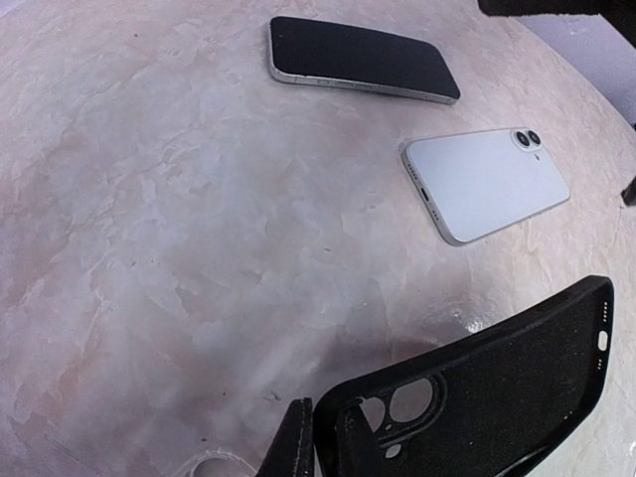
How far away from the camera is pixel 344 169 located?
0.637ft

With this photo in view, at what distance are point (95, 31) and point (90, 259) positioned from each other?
0.19 meters

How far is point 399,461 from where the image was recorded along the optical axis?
100 millimetres

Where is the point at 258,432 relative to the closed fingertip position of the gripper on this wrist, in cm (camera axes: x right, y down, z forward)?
(-2.7, 3.1, 3.8)

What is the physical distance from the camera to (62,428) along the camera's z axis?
0.11 meters

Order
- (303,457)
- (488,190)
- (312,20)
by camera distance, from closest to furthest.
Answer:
(303,457) → (488,190) → (312,20)

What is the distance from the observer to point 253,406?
136 millimetres

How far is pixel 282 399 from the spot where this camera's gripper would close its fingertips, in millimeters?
52

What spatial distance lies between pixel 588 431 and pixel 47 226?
35.1 cm

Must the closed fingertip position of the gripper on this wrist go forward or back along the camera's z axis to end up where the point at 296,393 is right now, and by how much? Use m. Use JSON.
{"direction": "forward", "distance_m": 0.048}

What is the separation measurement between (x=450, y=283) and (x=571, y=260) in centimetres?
12.1

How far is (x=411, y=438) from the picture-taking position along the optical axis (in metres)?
0.10

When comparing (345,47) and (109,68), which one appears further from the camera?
(345,47)

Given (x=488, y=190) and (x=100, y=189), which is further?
(x=488, y=190)

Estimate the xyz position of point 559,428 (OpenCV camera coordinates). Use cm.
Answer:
(11.3, 8.9, 12.0)

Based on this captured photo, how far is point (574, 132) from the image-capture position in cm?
29.0

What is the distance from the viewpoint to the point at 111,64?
0.19 m

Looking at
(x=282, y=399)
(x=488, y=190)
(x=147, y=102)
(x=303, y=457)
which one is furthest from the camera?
(x=488, y=190)

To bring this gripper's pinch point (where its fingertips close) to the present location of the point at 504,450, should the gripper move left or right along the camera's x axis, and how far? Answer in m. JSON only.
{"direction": "right", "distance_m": 0.073}

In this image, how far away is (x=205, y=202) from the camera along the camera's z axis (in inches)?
6.58

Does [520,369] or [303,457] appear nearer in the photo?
[303,457]

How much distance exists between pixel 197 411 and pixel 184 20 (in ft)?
0.86

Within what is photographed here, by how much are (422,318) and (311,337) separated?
0.06 meters

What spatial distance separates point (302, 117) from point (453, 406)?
0.17m

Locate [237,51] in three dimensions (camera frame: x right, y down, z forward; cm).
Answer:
(-5.7, -13.0, 21.6)

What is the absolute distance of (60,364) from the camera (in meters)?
0.12

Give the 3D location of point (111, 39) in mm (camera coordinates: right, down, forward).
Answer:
(-153, -148, 199)
